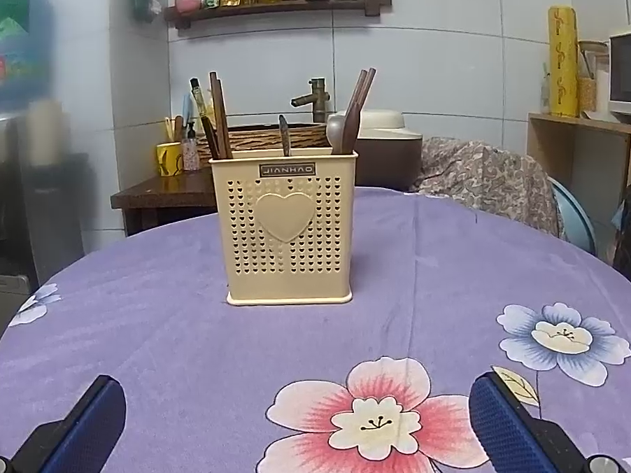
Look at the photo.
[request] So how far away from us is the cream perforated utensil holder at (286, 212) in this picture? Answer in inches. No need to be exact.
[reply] Looks like 16 inches.
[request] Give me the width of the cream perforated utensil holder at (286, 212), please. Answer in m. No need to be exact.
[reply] Around 0.13 metres across.
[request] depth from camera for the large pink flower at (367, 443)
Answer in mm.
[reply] Close to 260 millimetres.
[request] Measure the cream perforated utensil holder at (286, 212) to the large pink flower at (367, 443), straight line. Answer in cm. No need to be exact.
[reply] It's about 23 centimetres.
